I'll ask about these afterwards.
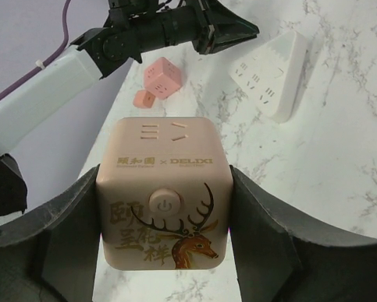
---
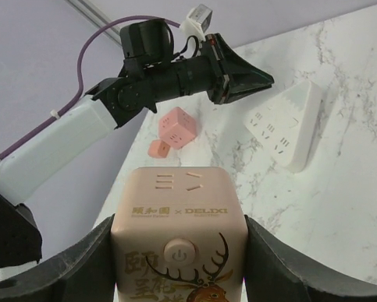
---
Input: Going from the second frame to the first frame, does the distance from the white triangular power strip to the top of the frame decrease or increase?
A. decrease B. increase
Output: A. decrease
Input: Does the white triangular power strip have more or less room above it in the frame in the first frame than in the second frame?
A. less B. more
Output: A. less
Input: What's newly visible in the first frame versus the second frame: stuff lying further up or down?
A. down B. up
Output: A. down
